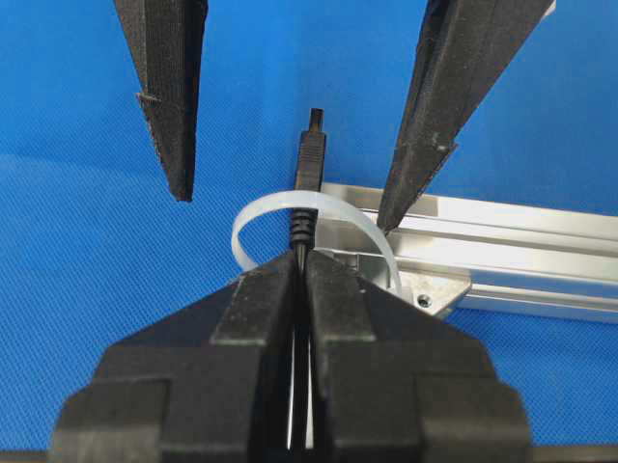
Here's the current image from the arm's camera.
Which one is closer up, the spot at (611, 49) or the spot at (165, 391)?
the spot at (165, 391)
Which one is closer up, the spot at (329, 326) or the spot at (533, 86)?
the spot at (329, 326)
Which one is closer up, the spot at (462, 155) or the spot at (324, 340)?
the spot at (324, 340)
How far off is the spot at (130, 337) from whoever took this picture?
4 inches
